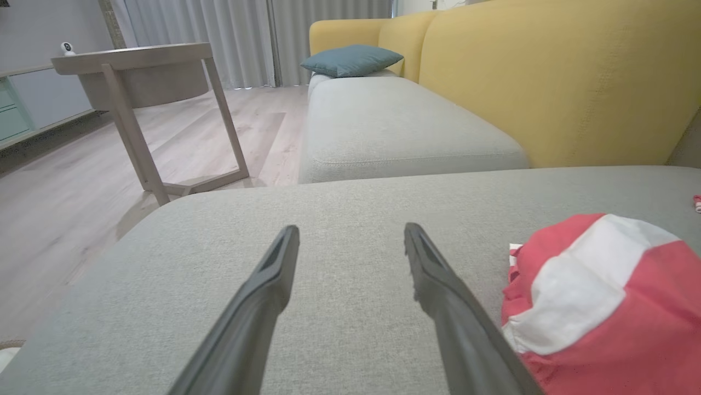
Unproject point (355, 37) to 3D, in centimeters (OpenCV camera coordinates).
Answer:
(4.4, -158.9, 244.0)

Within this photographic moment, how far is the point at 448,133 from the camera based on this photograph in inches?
26.27

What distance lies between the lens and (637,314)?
0.405ft

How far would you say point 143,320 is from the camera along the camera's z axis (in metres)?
0.234

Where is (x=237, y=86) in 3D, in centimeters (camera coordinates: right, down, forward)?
(-144.5, -156.5, 338.7)

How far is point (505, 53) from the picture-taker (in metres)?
0.761

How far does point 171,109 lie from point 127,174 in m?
1.519

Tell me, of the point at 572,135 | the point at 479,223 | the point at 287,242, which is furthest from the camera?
the point at 572,135

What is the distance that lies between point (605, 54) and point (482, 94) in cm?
40.0

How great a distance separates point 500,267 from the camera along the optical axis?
25.8 cm

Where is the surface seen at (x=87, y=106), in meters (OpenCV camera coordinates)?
(-1.999, -0.784, 1.935)

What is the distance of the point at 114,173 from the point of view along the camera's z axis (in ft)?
4.494

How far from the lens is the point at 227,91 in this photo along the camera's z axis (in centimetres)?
321.6

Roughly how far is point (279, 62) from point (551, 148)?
3429 mm

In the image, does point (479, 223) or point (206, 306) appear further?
point (479, 223)

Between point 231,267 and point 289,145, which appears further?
point 289,145

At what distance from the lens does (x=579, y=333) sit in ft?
0.415

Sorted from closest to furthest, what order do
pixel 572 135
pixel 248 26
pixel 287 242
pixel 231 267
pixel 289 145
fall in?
pixel 287 242
pixel 231 267
pixel 572 135
pixel 289 145
pixel 248 26

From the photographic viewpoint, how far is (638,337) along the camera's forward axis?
12.0 centimetres

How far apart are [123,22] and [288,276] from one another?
418.7 centimetres

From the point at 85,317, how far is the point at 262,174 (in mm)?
1100

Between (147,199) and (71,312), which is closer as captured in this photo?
(71,312)

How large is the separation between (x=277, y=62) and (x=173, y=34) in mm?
1209
